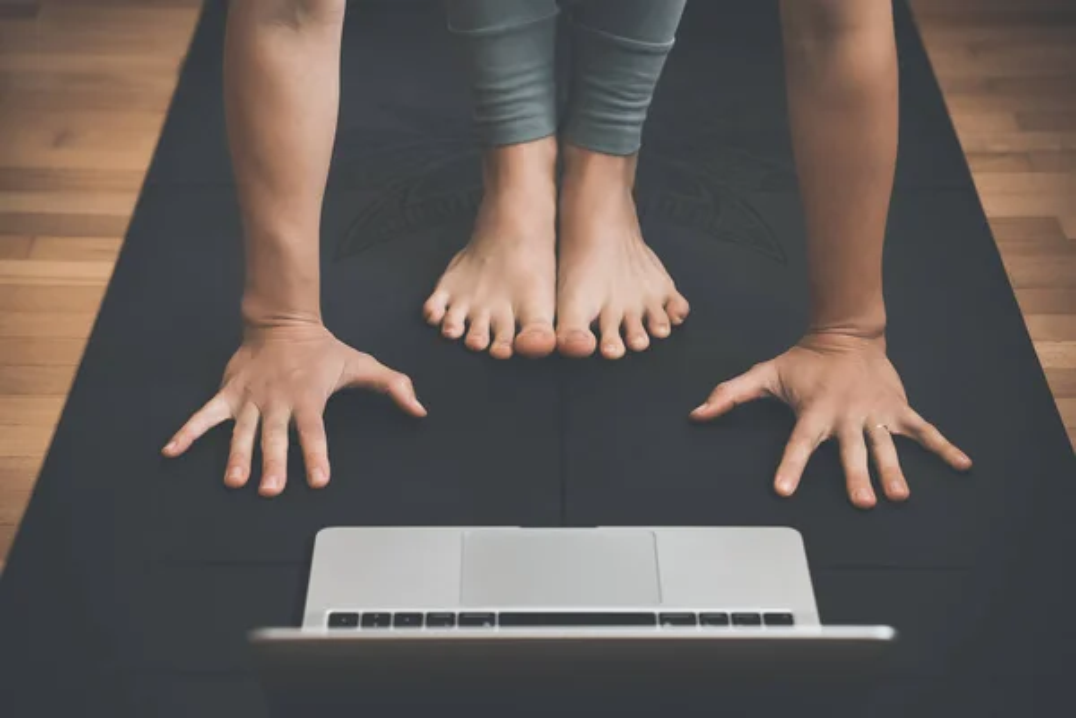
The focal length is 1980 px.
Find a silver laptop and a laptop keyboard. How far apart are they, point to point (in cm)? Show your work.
Silver laptop: at (553, 609), depth ≈ 108.0 cm
Laptop keyboard: at (555, 618), depth ≈ 107.8 cm
Difference across the image ≈ 0.5 cm
Depth difference = 108.0 - 107.8 = 0.2 cm
Total distance = √(difference across the image² + depth difference²) = √(0.5² + 0.2²) = 0.5 cm
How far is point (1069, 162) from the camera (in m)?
1.515
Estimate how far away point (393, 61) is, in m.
1.579
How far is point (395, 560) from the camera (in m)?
1.121
